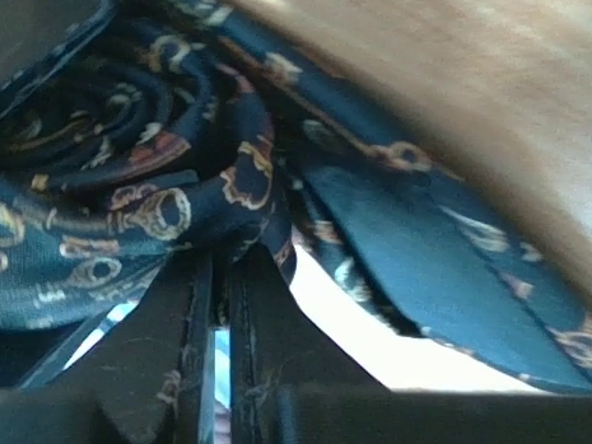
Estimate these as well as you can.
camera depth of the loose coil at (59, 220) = 11.4 centimetres
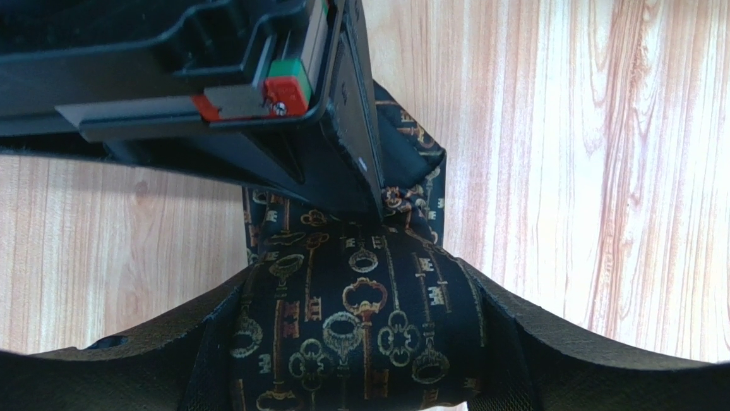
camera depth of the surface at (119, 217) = 16.3 centimetres
